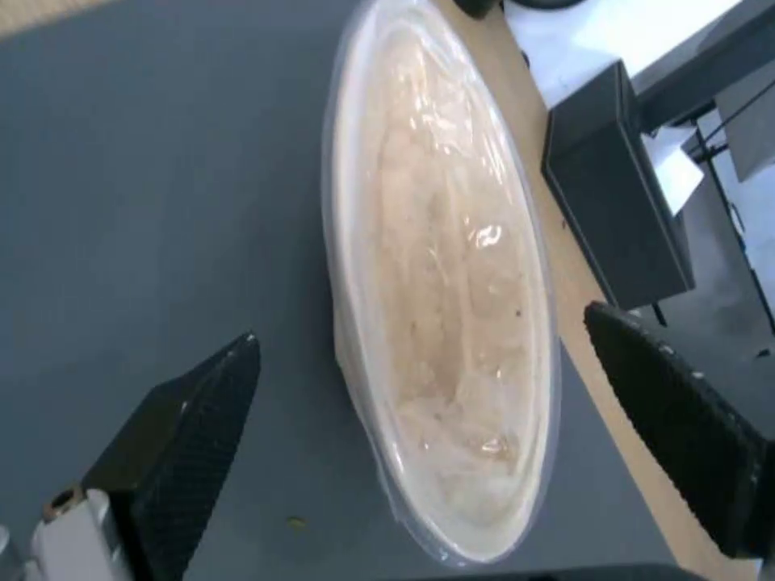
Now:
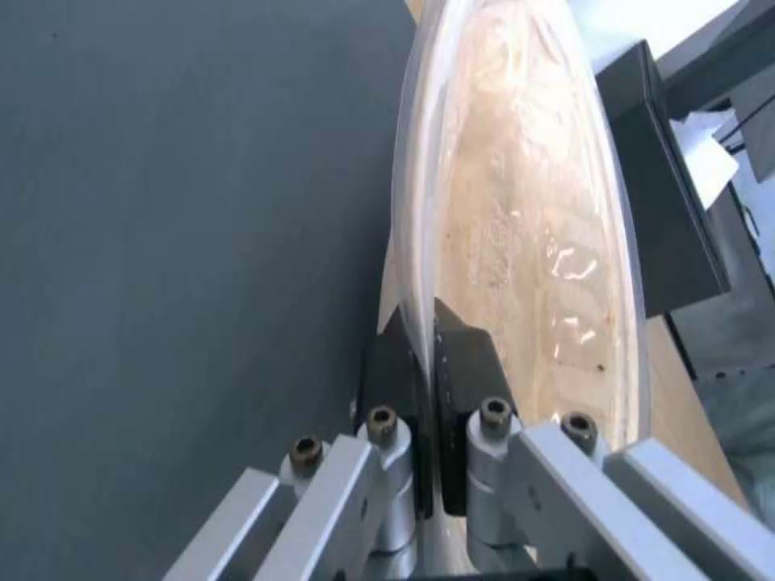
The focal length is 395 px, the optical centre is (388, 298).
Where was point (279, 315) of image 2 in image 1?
[310, 310]
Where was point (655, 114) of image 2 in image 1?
[626, 129]
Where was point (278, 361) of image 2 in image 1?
[310, 345]
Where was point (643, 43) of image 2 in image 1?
[619, 62]
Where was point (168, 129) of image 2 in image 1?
[228, 170]
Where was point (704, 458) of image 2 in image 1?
hidden
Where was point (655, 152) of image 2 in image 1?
[626, 165]
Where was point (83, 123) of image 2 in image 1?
[173, 171]
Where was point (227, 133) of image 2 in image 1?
[268, 169]
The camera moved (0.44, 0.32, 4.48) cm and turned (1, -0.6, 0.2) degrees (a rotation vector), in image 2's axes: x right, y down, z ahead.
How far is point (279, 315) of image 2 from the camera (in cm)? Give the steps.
Match in image 1: (310, 310)
Lens distortion: small
Corrected for the turn = (310, 310) rotated by (-1, 0.6, -0.2) degrees = (314, 317)
Shift in x = 314 - 279 = 35 px
Pixels from centre = 314 - 388 = -74 px
Depth = (focal length * move right - pixels from centre * move ahead) / shift = (395 * 0.44 - (-74) * 4.48) / 35 = (173.8 - (-331.52)) / 35 = 505.32 / 35 = 14.4 cm
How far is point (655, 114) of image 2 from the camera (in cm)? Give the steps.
Match in image 1: (626, 129)
Lens distortion: small, but non-square pixels can throw off triangulation
Depth: about 35.6 cm
